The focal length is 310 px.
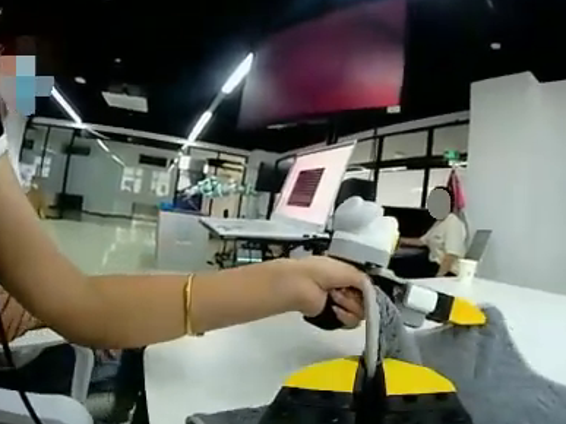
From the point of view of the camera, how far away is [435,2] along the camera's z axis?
1859 mm

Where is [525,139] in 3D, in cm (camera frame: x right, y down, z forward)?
(212.9, -68.9, 209.8)

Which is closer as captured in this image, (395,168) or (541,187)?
(541,187)

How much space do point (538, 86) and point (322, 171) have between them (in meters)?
2.817

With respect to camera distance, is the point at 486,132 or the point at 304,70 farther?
the point at 486,132

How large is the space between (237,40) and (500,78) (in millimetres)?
2879

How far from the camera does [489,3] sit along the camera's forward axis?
1591 millimetres

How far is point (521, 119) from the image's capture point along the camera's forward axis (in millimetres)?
2130

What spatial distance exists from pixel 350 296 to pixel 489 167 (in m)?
2.846

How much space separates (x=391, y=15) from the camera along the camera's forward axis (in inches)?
25.01

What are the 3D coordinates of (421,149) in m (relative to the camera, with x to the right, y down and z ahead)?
(1.945, -0.907, 4.029)

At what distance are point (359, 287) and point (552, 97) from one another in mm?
3100

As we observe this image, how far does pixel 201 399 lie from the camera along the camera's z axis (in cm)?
23.9

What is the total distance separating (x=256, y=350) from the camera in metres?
0.365

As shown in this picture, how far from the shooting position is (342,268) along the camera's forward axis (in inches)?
12.10

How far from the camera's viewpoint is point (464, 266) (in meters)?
0.941

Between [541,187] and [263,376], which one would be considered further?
[541,187]

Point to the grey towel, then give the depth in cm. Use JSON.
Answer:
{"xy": [533, 394], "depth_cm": 19.1}
